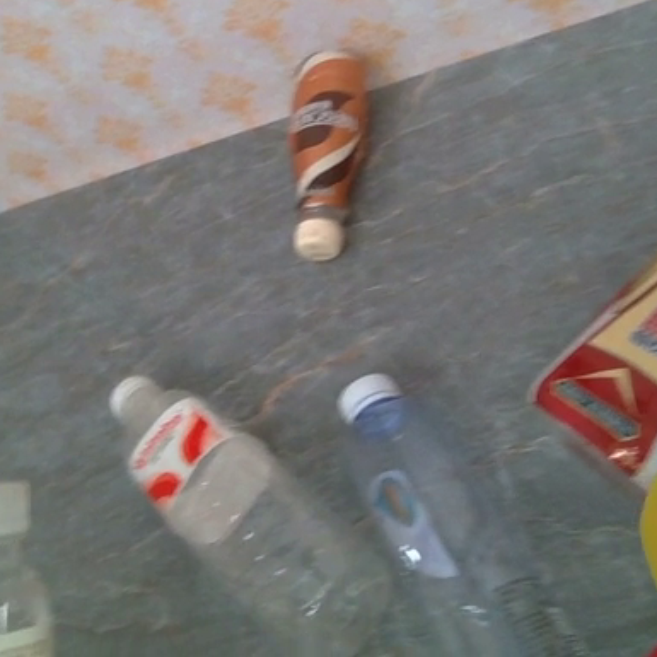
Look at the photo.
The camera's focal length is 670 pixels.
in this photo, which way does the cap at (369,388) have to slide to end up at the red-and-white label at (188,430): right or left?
left
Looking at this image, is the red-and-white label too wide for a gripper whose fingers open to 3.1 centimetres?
Yes.
